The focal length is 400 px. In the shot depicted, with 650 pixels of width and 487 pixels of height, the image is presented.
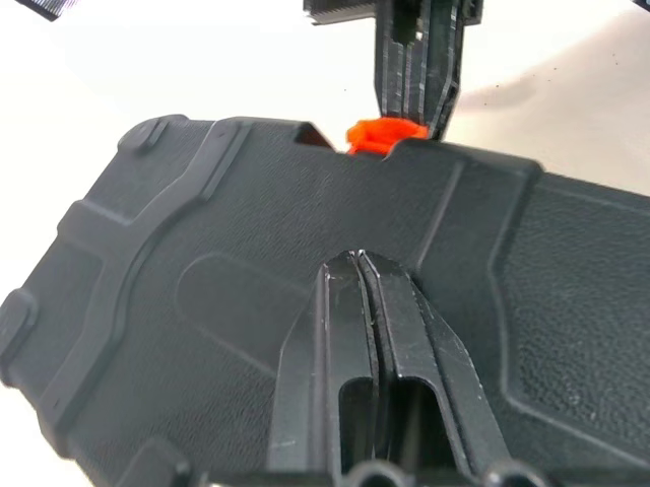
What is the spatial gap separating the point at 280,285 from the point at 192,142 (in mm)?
79

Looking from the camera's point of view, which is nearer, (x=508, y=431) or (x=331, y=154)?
(x=508, y=431)

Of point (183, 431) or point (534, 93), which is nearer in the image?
point (183, 431)

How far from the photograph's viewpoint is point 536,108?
186 millimetres

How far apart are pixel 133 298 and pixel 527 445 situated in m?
0.12

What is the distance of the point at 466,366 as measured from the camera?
6.3cm

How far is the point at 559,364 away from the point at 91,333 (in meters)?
0.14

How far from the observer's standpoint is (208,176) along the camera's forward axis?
0.473 ft

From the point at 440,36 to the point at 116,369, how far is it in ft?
0.49

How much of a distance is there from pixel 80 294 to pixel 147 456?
2.70 inches

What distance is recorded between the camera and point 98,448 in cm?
11.7

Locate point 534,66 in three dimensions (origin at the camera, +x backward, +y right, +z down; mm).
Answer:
(-198, 104, -89)

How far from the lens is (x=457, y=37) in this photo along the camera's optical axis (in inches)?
5.15

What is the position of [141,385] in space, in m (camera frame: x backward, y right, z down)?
(-0.117, -0.054, 0.042)

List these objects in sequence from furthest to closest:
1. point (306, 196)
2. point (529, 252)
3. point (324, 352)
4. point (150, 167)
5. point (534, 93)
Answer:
point (534, 93)
point (150, 167)
point (306, 196)
point (529, 252)
point (324, 352)

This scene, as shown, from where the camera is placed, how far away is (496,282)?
94 mm

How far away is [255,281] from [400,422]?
6.5cm

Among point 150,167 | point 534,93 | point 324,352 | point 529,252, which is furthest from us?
point 534,93

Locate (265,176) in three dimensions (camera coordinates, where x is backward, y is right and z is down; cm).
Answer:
(-13.6, -2.0, -2.3)

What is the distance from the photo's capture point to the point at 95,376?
126mm

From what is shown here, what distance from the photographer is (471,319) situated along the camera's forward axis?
0.300ft

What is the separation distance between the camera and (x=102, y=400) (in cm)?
12.3

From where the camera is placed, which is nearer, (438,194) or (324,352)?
(324,352)
